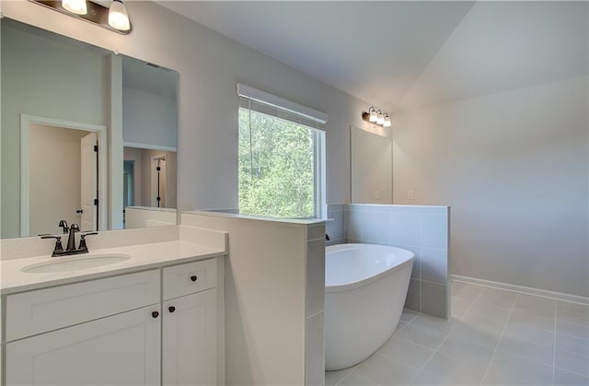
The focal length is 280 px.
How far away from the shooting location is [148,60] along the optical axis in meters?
1.75

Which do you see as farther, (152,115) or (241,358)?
(152,115)

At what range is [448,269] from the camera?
8.32 feet

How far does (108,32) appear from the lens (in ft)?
5.25

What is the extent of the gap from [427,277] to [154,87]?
2.71 m

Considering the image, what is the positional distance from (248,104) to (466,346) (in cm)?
245

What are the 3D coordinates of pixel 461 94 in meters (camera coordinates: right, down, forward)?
(2.01, -1.18, 3.40)

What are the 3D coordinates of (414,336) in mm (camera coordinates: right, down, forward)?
(942, 1126, 2225)

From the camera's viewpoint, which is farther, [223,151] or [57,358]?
[223,151]

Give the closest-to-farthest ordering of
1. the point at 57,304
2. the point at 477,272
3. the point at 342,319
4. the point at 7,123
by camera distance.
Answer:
1. the point at 57,304
2. the point at 7,123
3. the point at 342,319
4. the point at 477,272

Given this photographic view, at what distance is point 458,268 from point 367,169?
5.53 ft

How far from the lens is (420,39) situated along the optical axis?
105 inches

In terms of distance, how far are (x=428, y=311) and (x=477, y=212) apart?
4.98 feet

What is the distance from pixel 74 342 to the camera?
111cm

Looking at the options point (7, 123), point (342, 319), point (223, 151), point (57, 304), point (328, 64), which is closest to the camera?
point (57, 304)

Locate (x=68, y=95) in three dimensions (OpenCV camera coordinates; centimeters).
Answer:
(-120, -52, 150)

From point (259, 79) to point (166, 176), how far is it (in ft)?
3.67

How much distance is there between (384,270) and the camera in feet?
6.48

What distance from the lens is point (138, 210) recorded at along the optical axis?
1.73 metres

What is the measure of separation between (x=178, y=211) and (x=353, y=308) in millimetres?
1297

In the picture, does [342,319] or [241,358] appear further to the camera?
[342,319]

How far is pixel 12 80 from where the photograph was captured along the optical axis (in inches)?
52.8

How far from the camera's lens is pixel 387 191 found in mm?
3992
